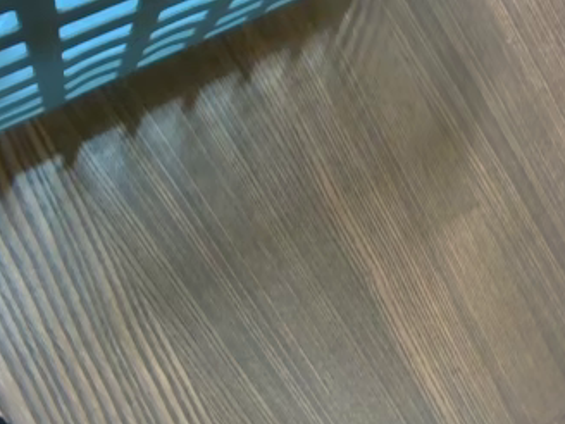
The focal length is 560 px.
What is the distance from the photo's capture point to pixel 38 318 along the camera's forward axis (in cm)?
29.3

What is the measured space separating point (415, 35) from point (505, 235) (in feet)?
0.489

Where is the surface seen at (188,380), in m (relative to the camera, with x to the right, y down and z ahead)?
(-0.053, 0.095, 0.311)

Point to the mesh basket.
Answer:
[6, 43]

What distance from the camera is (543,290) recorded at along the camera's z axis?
0.388 meters

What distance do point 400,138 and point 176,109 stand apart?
0.144 meters

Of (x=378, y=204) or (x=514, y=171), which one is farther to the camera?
(x=514, y=171)

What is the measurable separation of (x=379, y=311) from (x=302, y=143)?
0.115 meters

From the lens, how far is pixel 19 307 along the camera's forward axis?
11.46 inches

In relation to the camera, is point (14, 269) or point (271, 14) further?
point (271, 14)

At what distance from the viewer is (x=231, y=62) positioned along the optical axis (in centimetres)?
33.9

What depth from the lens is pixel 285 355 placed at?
1.078 feet

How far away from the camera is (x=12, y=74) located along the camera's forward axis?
195 millimetres

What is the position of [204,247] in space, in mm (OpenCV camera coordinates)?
(-45, 21, 322)

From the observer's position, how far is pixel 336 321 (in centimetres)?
34.0

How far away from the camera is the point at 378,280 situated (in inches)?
13.84

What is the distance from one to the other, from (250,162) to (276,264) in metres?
0.062

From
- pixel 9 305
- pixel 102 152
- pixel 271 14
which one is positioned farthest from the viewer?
pixel 271 14
